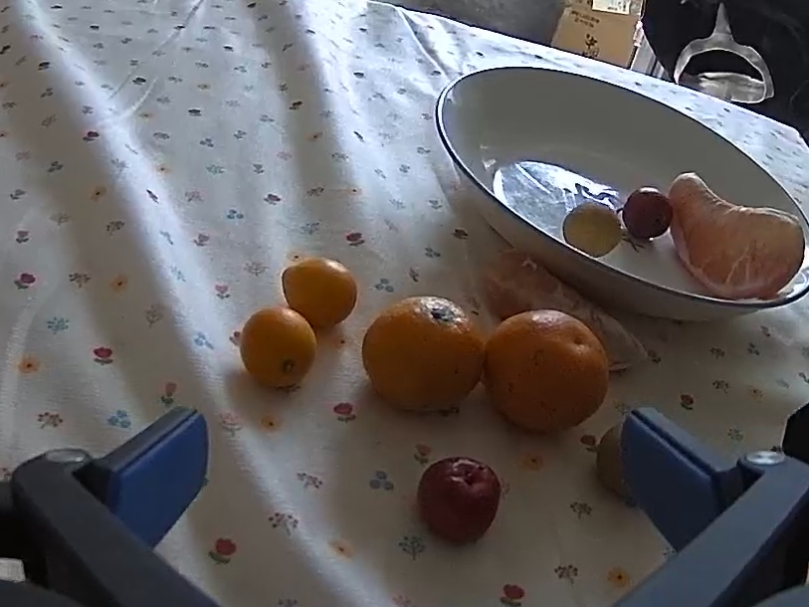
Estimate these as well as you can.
Question: If the peeled citrus segment and the red fruit @ (459,500) swapped places, which way would the red fruit @ (459,500) have to move across the image, left or right?
Answer: right

Question: Sweeping your eyes left to right across the picture, which one do you see second, the red fruit @ (459,500) or the peeled citrus segment?
Answer: the peeled citrus segment

Question: For an observer way out past the red fruit @ (459,500) and the peeled citrus segment, facing the camera, which would be the background object, the peeled citrus segment or the red fruit @ (459,500)?
Answer: the red fruit

